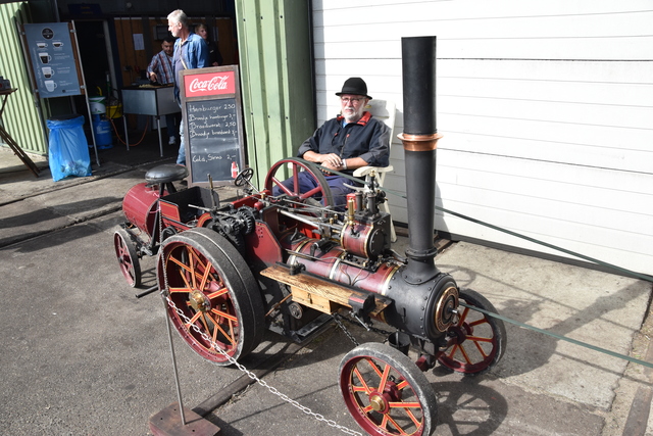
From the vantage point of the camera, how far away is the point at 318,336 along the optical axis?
12.8 ft

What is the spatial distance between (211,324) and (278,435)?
1219 millimetres

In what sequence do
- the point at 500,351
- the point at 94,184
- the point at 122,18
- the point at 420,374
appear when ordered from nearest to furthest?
1. the point at 420,374
2. the point at 500,351
3. the point at 94,184
4. the point at 122,18

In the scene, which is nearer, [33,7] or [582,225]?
[582,225]

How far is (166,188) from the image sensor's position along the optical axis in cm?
474

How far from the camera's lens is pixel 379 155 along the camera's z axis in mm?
4754

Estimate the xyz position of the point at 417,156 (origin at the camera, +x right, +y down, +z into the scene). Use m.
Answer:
(0.42, -0.28, 2.52)

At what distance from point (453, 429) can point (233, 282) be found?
57.0 inches

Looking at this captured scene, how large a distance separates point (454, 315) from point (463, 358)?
75cm

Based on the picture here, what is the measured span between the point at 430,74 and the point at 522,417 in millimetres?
1945

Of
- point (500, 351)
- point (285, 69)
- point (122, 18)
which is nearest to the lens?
point (500, 351)

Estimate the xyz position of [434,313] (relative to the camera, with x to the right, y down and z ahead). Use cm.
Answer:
(55, 49, 280)

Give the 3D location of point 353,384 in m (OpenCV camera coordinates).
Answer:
(0.15, 0.94, 3.12)

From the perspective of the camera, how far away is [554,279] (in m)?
4.52

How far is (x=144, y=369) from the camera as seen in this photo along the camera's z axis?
361 centimetres

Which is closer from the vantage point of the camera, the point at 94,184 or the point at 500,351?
the point at 500,351

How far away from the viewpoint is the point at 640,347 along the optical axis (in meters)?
3.62

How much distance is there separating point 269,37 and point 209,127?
46.5 inches

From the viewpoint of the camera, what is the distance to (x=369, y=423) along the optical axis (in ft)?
9.53

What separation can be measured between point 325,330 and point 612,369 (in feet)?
6.06

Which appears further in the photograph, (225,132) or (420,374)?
(225,132)

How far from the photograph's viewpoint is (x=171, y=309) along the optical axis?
3.83m

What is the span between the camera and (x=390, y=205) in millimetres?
5816
